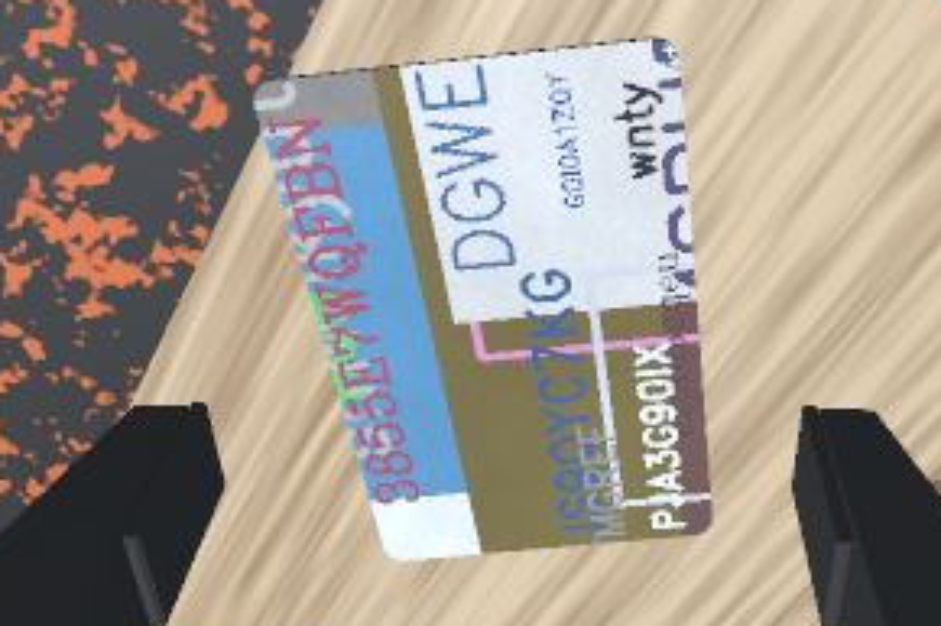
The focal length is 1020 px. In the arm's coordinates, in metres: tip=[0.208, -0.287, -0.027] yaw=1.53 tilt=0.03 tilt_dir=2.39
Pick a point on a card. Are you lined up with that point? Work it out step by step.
Card: pixel (504, 290)
Spot straight below the gripper: (521, 276)
Gap right in the image ~ -0.002 m
Gap up in the image ~ -0.002 m
Image right, in the arm's axes = (cos(yaw), sin(yaw)) = (cos(1.53), sin(1.53)) = (0.041, 0.999)
Image up, in the arm's axes = (-sin(yaw), cos(yaw)) = (-0.999, 0.041)
Move = gap right * image right + gap up * image up = -0.002 * (0.041, 0.999) + (-0.002) * (-0.999, 0.041) = (0.002, -0.002) m
New position = tip + move = (0.208, -0.287) + (0.002, -0.002) = (0.210, -0.289) m
Distance to move = sqrt(0.002**2 + (-0.002)**2) = 0.003 m
Lined up (within 0.02 m)? 0.003 < 0.02, so yes
